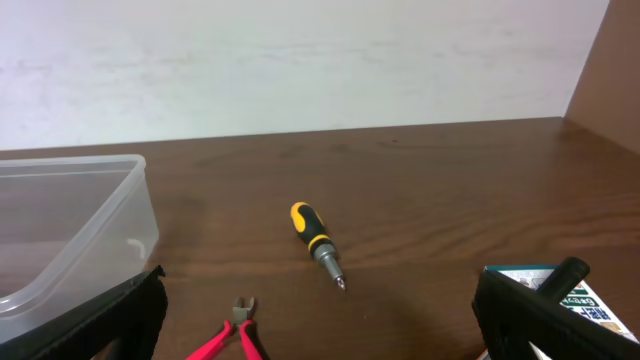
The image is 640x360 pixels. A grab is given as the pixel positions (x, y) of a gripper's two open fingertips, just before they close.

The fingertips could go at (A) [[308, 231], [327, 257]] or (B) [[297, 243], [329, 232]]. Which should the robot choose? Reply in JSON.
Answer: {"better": "B", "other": "too_narrow"}

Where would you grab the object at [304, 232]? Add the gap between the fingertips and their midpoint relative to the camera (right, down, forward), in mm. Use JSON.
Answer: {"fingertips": [[296, 249], [336, 238]], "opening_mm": 45, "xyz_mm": [0, 69, 343]}

